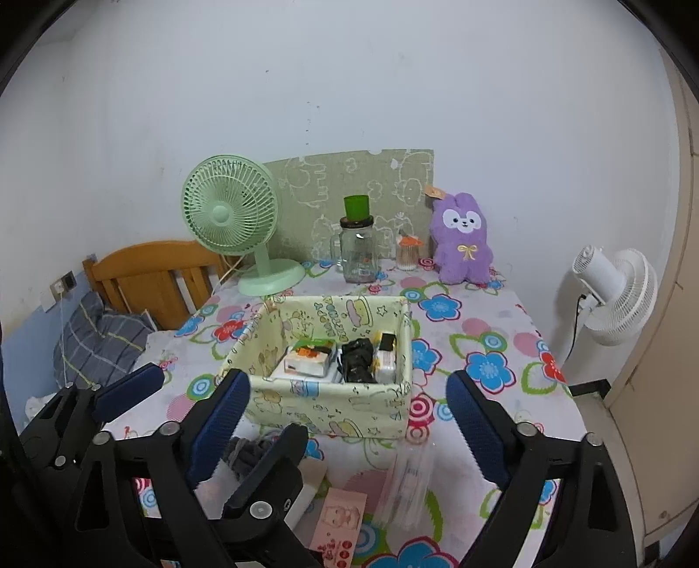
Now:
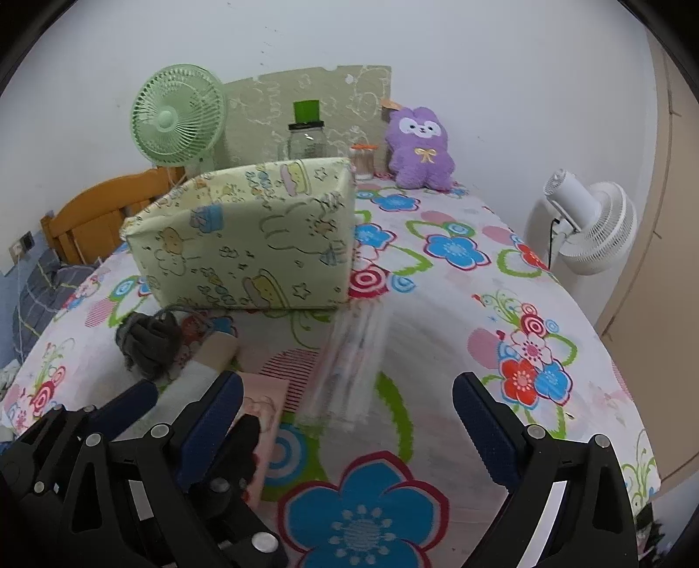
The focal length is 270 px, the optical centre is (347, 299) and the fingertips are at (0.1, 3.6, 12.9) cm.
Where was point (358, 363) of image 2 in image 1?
[414, 488]
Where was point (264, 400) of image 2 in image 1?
[352, 508]
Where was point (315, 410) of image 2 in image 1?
[386, 518]
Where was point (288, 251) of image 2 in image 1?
[367, 412]
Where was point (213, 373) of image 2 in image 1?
[313, 489]
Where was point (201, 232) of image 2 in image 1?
[298, 395]
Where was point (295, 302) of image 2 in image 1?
[367, 435]
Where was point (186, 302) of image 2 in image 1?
[278, 427]
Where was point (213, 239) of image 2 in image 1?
[308, 400]
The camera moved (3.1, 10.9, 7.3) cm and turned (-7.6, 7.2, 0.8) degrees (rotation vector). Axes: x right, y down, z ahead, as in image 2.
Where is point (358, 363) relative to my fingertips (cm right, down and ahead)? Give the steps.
In image 1: (414, 488)
Lens distortion: too large to triangulate
Depth by eye ~ 17.9 cm
Right of the camera ~ 0.7 cm
Down from the camera ~ 4.4 cm
Offset = (right, down, depth) - fingertips = (0.7, 4.4, 17.9) - (0.1, 3.6, 12.9) = (0.6, 0.8, 5.0) cm
If I closed now, would that point be between the fingertips? no
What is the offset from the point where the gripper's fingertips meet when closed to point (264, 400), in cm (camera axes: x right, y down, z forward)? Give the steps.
In image 1: (352, 508)
Lens distortion: too large to triangulate
Depth by eye ~ 15.0 cm
Right of the camera ~ -5.0 cm
Down from the camera ~ 6.1 cm
Offset = (right, down, depth) - fingertips = (-5.0, 6.1, 15.0) - (0.1, 3.6, 12.9) = (-5.1, 2.5, 2.1) cm
If I closed now, would that point be between the fingertips? no
